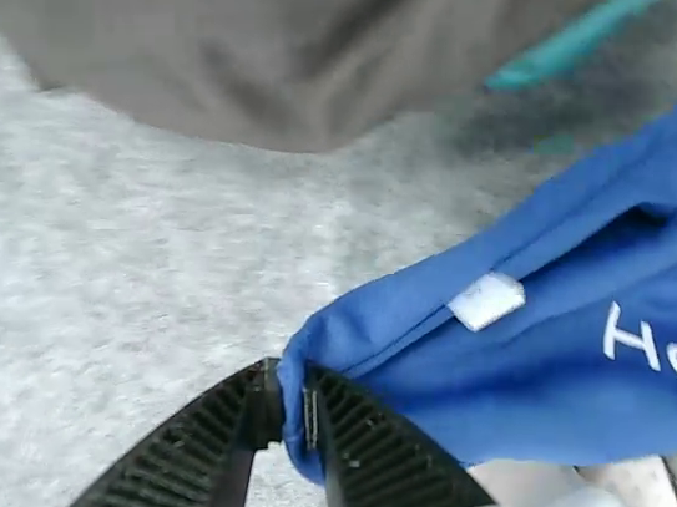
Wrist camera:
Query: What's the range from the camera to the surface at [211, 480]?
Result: I'd say 85 mm.
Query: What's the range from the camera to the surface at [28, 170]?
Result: I'd say 213 mm.
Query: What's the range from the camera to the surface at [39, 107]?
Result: I'd say 205 mm.
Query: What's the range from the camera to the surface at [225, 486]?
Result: I'd say 87 mm.
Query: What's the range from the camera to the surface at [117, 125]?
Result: I'd say 206 mm.
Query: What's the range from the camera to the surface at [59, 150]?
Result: I'd say 210 mm.
